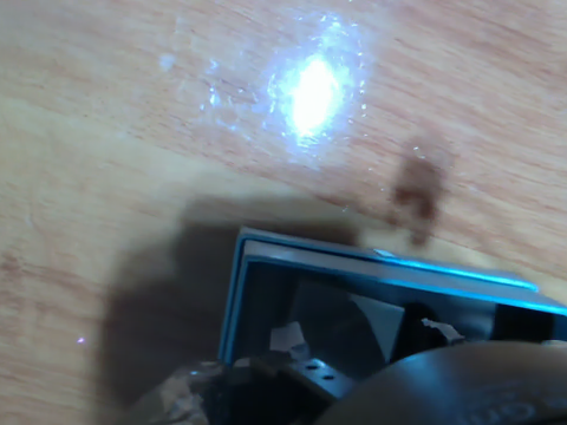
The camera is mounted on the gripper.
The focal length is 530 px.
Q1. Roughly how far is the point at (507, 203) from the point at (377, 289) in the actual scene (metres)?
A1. Roughly 0.110 m in a straight line.

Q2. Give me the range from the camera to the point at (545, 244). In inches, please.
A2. 11.9 in, roughly.

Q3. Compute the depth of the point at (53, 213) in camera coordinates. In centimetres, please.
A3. Its depth is about 28.8 cm.

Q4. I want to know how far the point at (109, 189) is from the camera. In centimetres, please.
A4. About 28.8 cm.

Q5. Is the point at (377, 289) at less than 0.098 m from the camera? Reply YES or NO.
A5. NO

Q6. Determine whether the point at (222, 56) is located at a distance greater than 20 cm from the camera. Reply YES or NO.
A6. YES

